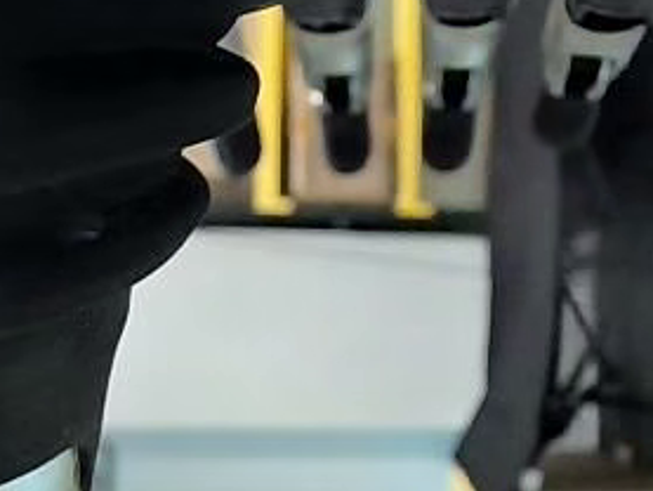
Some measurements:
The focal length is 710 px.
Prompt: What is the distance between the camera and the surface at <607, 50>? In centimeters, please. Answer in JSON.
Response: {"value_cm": 12.9}

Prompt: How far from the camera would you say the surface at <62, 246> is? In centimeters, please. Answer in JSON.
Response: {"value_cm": 7.0}

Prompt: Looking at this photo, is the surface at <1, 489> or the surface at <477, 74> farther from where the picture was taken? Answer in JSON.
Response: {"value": "surface at <477, 74>"}

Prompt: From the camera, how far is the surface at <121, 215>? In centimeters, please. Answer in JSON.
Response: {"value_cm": 7.4}

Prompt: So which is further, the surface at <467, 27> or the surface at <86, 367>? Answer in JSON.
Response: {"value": "surface at <467, 27>"}

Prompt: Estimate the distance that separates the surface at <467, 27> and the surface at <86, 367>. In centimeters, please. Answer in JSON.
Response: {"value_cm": 8.6}

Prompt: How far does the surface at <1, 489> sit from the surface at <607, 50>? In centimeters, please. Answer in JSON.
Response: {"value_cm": 11.9}

